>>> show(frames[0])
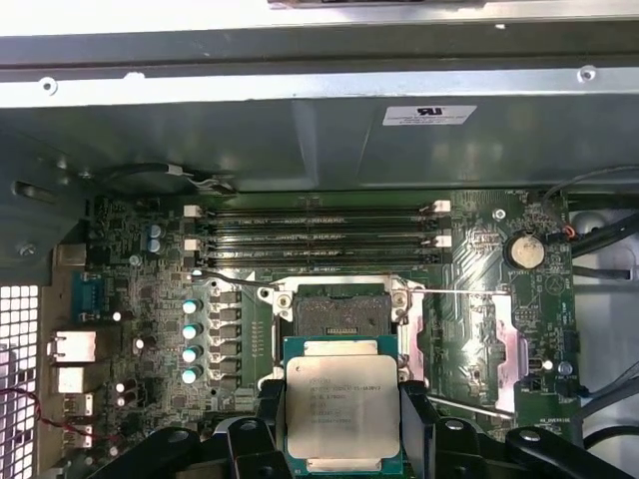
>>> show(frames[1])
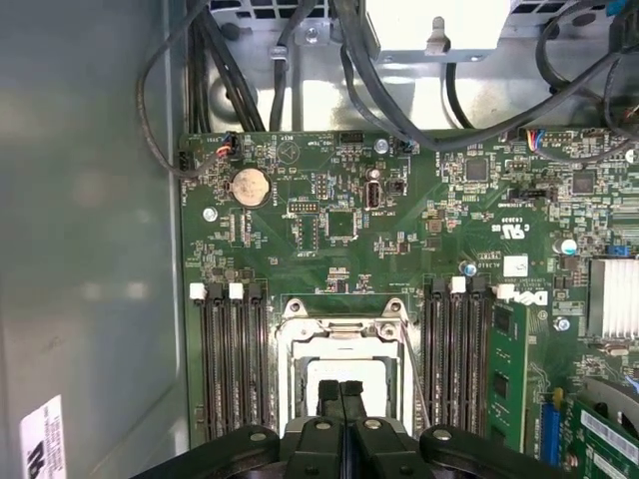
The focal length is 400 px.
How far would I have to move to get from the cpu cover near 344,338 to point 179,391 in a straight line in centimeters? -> 9.6 centimetres
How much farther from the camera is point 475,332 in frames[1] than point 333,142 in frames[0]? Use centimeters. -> 5.4 centimetres
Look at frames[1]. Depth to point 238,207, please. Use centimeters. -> 21.9 centimetres
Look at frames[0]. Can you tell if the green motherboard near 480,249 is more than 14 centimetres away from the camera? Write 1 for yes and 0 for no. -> 1
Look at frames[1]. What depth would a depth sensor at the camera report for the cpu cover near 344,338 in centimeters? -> 21.5 centimetres
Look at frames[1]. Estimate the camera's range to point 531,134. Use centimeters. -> 19.5 centimetres
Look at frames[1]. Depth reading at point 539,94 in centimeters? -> 22.3 centimetres
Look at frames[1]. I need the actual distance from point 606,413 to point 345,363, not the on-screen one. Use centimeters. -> 12.4 centimetres
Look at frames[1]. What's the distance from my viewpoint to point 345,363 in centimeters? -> 21.5 centimetres
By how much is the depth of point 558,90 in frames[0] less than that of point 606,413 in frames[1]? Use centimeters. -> 8.2 centimetres
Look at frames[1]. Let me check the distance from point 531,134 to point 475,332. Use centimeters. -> 10.7 centimetres
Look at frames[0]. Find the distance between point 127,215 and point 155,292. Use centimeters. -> 5.3 centimetres
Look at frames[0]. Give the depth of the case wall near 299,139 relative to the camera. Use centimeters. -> 16.0 centimetres
